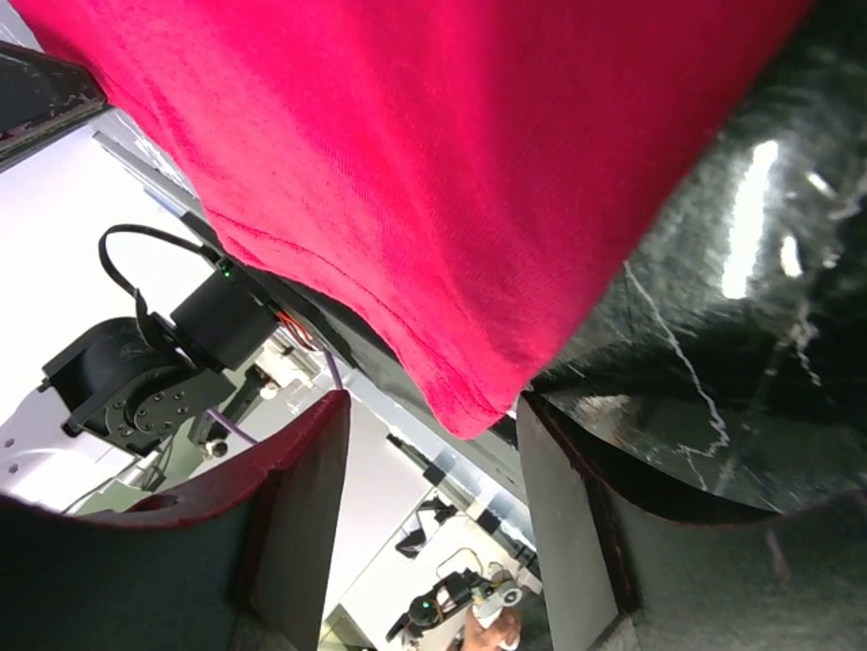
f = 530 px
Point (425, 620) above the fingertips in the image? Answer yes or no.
No.

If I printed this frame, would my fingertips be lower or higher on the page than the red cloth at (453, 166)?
Lower.

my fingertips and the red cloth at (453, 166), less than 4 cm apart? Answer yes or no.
No.

